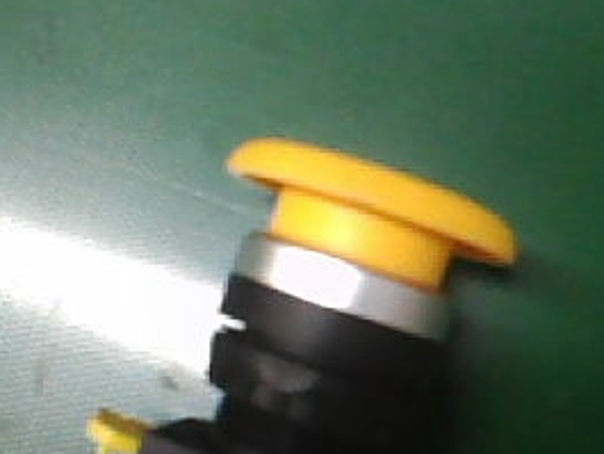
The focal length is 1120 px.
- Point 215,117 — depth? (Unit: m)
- Roughly 0.173 meters.
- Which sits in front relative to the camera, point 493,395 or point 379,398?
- Point 379,398 is closer.
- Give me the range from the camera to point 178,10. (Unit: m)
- I'd say 0.177 meters.
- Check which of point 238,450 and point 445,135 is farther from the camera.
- Point 445,135 is more distant.
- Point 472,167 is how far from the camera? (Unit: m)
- Its depth is about 0.169 meters.
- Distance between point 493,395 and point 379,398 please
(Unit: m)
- They're about 0.032 meters apart.
